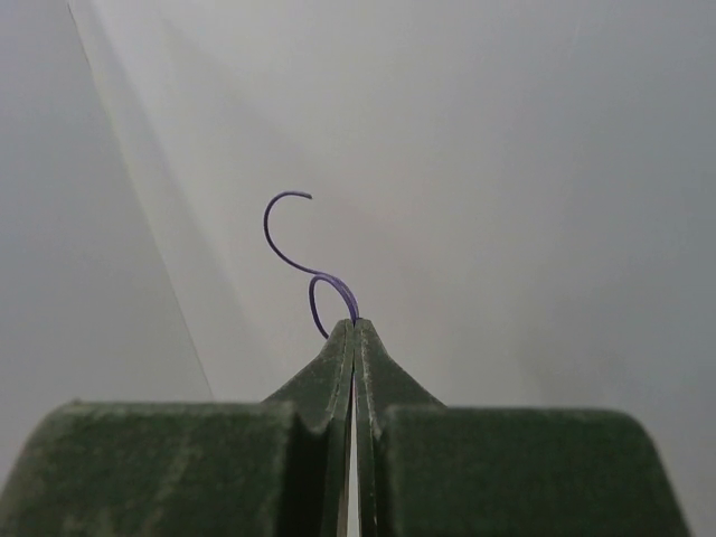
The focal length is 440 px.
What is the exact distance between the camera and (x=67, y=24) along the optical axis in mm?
501

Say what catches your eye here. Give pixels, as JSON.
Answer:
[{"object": "purple strand", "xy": [298, 266]}]

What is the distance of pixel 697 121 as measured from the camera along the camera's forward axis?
7.03 inches

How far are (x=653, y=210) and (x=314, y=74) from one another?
0.22 metres

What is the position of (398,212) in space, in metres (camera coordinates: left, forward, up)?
(-0.028, 0.306, 0.043)

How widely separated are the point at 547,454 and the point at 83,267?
0.64 m

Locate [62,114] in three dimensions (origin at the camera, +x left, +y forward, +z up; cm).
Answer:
(34.8, 51.0, 18.6)

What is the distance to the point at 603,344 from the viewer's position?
0.25m

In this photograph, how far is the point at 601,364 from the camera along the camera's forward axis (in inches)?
10.11

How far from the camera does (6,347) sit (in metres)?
0.50

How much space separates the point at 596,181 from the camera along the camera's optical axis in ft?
0.70

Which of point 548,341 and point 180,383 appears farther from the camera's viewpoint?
point 180,383

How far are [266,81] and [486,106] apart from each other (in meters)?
0.18

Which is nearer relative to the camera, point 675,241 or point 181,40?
point 675,241

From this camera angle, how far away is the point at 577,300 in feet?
0.81

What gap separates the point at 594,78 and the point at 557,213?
6.7 cm

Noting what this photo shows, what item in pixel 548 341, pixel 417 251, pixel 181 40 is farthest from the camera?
pixel 181 40

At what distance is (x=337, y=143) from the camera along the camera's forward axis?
31.7 cm
